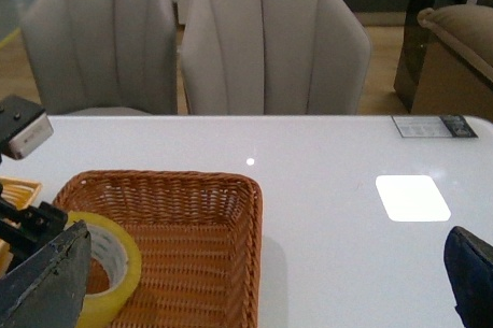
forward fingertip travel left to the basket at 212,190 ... 35.9cm.
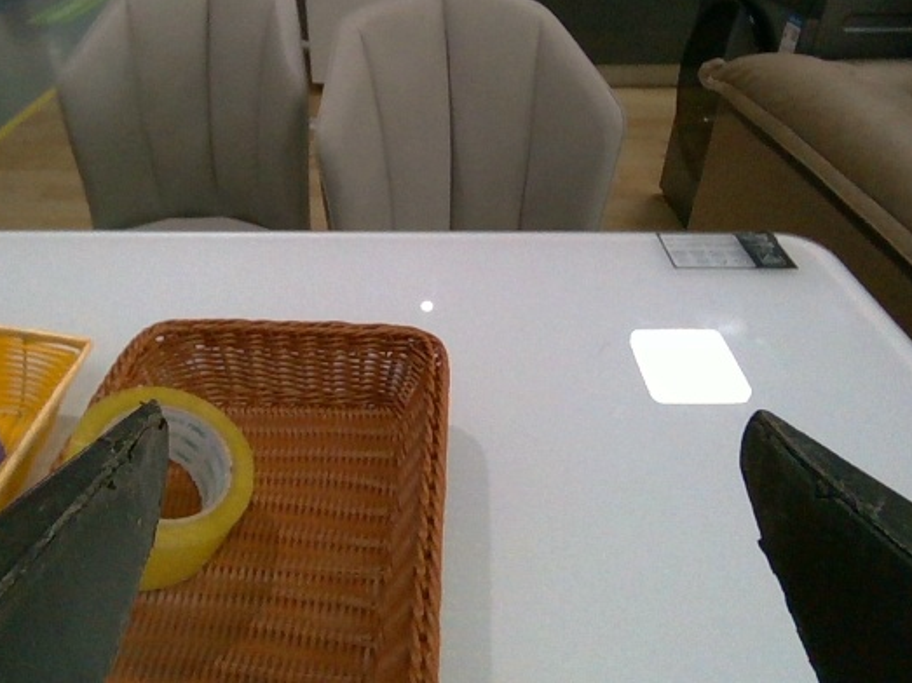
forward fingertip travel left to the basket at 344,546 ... 22.4cm.
